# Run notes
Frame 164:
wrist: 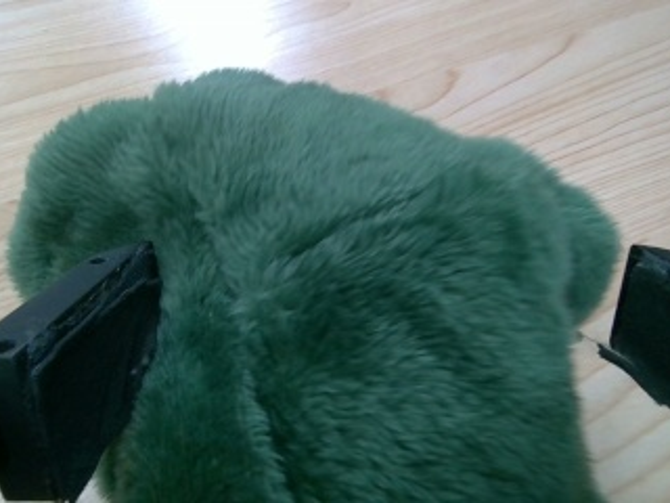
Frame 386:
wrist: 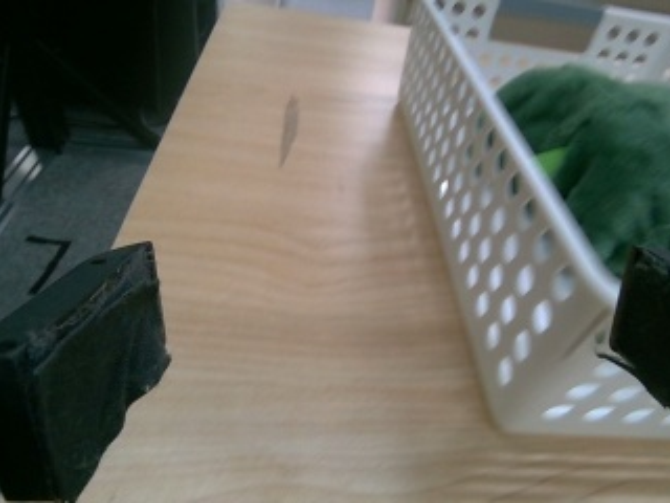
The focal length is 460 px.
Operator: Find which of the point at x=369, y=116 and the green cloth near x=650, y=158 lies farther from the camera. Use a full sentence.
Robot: Of the point at x=369, y=116 and the green cloth near x=650, y=158, the one farther from the camera is the point at x=369, y=116.
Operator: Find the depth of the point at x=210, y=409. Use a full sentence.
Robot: From where the picture was taken, the point at x=210, y=409 is about 0.155 m away.
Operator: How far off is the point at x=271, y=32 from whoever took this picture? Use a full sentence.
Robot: Relative to the camera, the point at x=271, y=32 sits at a depth of 0.411 m.
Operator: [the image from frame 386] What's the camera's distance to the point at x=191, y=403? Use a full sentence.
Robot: The point at x=191, y=403 is at a depth of 0.155 m.
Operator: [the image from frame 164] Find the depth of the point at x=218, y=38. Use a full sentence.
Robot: Measured from the camera, the point at x=218, y=38 is 0.193 m away.
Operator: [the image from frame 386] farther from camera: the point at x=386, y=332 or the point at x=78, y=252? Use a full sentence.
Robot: Out of the point at x=386, y=332 and the point at x=78, y=252, the one further from the camera is the point at x=78, y=252.
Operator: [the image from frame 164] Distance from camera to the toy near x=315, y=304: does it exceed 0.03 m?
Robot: yes
